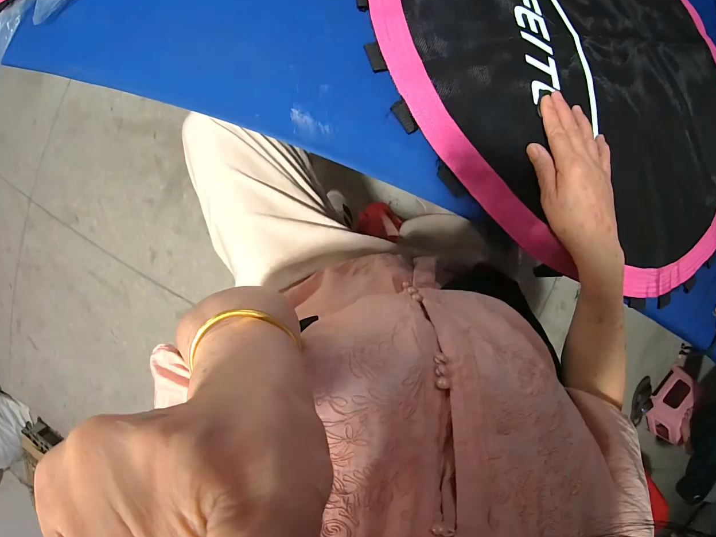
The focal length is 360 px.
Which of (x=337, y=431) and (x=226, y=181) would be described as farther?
(x=226, y=181)

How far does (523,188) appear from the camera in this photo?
0.345 meters

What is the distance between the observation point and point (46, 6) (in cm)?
25.1

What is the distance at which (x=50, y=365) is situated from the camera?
1114 millimetres

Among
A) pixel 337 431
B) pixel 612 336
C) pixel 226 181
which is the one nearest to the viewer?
pixel 337 431

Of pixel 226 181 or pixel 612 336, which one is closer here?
pixel 612 336

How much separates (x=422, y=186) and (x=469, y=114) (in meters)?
0.093

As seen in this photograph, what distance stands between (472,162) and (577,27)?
0.262 m

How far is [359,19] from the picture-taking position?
309mm

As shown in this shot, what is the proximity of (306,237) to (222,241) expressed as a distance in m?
0.127

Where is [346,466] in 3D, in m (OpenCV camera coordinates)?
(-0.002, 0.120, 0.191)

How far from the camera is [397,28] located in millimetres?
310

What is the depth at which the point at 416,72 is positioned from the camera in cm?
32.0

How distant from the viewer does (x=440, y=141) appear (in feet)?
1.089

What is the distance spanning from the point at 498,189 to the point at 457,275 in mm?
132

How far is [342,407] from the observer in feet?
0.696

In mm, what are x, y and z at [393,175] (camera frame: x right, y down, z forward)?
(38, -93, 349)

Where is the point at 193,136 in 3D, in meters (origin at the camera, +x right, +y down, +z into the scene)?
(-0.242, -0.196, 0.458)

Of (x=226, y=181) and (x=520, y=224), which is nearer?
(x=520, y=224)

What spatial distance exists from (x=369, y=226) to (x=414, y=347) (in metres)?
0.720

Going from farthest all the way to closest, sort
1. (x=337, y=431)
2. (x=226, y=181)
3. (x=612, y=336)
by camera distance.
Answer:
(x=226, y=181)
(x=612, y=336)
(x=337, y=431)

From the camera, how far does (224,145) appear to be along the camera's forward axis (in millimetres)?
451

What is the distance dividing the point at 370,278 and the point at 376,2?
1.059 ft
